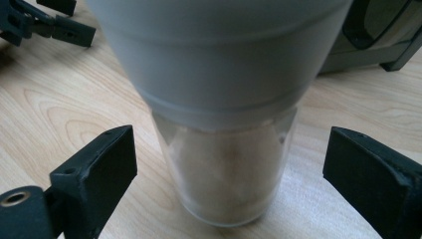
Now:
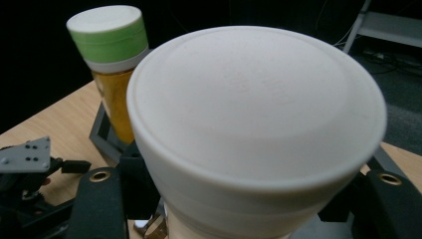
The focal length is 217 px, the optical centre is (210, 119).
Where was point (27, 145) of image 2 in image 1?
out of view
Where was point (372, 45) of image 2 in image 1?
out of view
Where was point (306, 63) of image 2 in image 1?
out of view
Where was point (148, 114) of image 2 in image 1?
out of view
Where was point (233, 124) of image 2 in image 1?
out of view
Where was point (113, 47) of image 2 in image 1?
out of view
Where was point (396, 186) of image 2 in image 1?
on the gripper
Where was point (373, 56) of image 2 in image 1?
out of view
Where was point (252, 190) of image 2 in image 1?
moved
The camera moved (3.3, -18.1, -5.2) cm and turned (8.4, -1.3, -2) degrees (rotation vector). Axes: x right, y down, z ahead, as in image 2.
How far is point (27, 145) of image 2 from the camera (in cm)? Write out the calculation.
In image 1: out of view, so can't triangulate
Depth ≈ 23.9 cm
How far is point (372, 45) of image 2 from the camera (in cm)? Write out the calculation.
In image 1: out of view, so can't triangulate
Depth ≈ 168.0 cm
